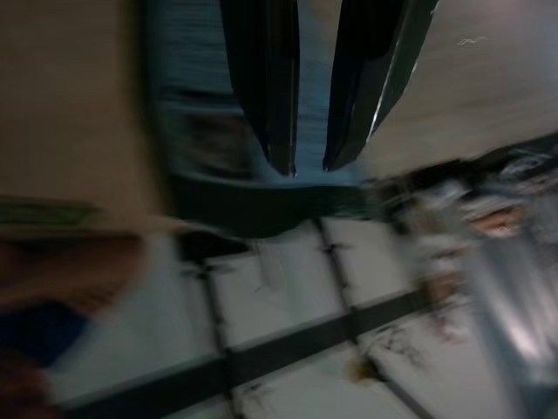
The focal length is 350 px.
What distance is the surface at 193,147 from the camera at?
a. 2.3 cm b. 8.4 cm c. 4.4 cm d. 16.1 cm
d. 16.1 cm
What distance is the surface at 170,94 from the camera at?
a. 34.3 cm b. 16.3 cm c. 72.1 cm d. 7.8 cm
b. 16.3 cm
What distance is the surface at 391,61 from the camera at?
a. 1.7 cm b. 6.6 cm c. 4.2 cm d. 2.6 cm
b. 6.6 cm
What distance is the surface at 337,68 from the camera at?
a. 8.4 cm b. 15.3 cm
a. 8.4 cm
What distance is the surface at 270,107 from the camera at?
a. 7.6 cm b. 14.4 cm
a. 7.6 cm
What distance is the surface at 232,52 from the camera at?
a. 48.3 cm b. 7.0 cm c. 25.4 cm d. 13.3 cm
b. 7.0 cm
